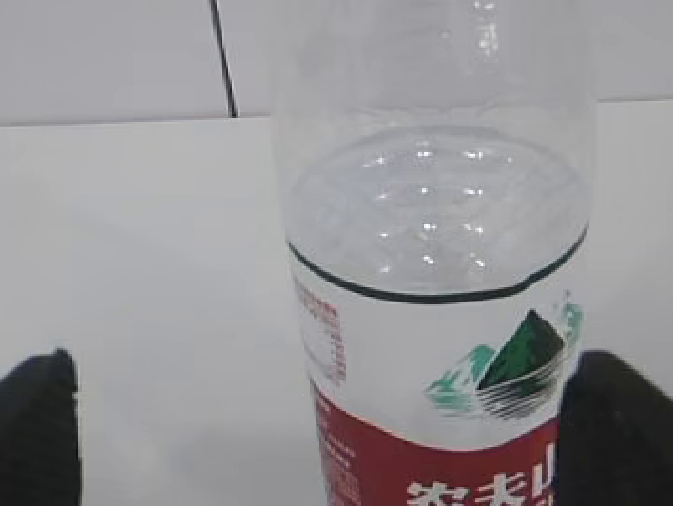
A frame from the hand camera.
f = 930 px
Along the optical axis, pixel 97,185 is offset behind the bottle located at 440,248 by 309 mm.
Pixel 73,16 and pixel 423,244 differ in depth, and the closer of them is pixel 423,244.
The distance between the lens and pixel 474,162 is 166 mm.
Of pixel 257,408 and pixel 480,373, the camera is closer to pixel 480,373.
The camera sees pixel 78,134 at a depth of 528 mm.
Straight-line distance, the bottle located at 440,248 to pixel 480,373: 30 mm.
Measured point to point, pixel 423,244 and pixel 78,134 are 398 mm apart.
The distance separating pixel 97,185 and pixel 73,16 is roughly 102 mm.
